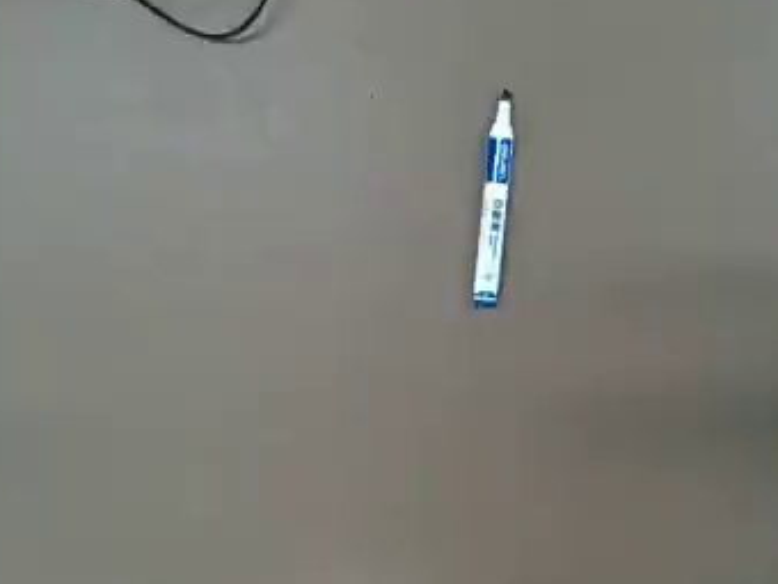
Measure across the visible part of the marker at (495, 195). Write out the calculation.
Physical size ≈ 13.8 cm
Edge pixels: (484, 308), (506, 92)
Apparent size = √((506 - 484)² + (308 - 92)²) = 217 px
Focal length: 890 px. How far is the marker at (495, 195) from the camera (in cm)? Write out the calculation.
Distance from the camera = focal length × physical size / apparent size = 890 × 13.8 / 217 = 56.6 cm
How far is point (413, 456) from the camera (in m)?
0.601
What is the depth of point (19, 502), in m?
0.614
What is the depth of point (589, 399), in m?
0.591
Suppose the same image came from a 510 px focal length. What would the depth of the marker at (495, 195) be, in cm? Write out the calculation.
Distance from the camera = focal length × physical size / apparent size = 510 × 13.8 / 217 = 32.4 cm
